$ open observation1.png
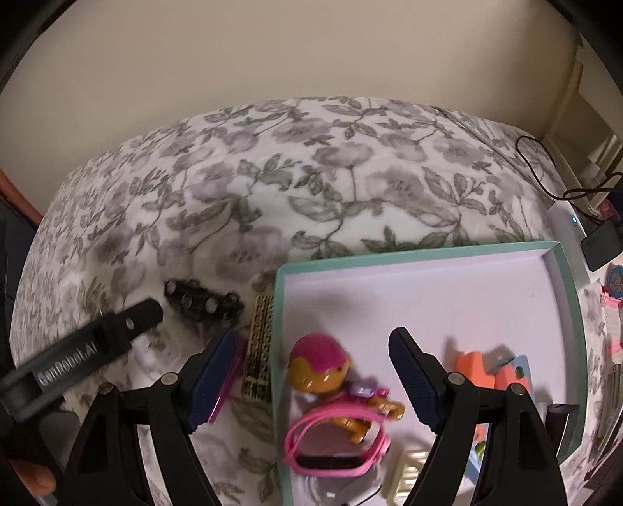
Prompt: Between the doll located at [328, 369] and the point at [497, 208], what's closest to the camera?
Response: The doll located at [328, 369] is in front.

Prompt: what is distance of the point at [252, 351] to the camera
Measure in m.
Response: Roughly 0.162 metres.

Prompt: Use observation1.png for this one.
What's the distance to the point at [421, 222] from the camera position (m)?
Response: The camera is 0.197 metres from the point at [421, 222].

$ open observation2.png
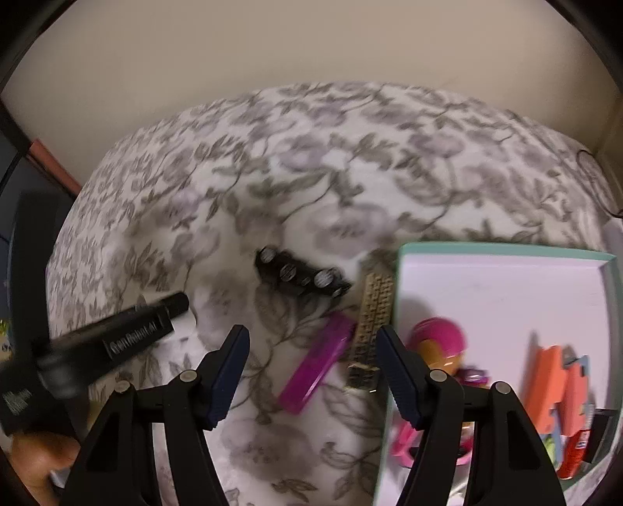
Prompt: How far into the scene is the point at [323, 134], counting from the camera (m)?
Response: 0.252 metres.

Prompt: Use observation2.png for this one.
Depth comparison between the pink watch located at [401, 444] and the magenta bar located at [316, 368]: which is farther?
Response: The magenta bar is further away.

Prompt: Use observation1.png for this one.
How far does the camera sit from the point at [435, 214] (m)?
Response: About 0.199 metres.

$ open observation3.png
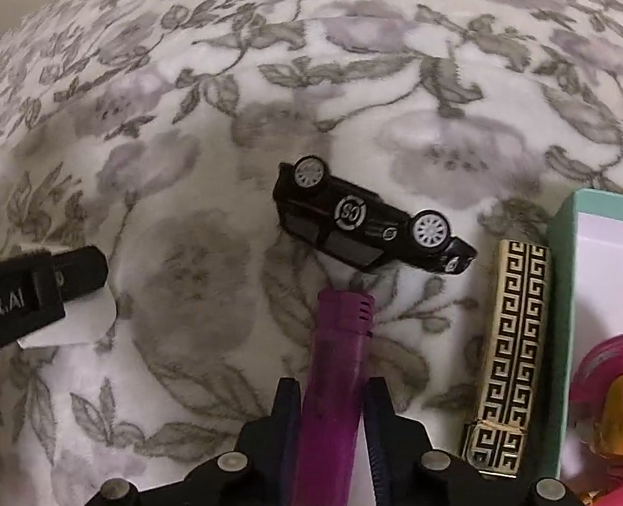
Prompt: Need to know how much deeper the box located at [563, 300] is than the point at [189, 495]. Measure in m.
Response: 0.042 metres farther.

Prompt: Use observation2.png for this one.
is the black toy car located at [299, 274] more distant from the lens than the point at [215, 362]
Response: yes

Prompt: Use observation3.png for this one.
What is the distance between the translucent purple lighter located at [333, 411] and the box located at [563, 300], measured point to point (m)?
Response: I get 0.081 metres.

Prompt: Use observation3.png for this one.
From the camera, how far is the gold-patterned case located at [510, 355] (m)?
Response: Depth: 0.106 metres.

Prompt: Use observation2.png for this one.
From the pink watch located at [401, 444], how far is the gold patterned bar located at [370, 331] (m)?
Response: Approximately 0.077 metres.

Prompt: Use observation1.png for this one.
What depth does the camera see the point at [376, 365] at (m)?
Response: Roughly 0.160 metres from the viewpoint.

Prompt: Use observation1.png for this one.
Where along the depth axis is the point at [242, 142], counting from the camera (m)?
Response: The point at [242, 142] sits about 0.282 metres away.

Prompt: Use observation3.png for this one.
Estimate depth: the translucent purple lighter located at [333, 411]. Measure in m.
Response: That's 0.109 metres.

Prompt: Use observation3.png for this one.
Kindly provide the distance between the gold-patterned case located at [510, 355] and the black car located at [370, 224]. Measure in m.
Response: They're about 0.062 metres apart.

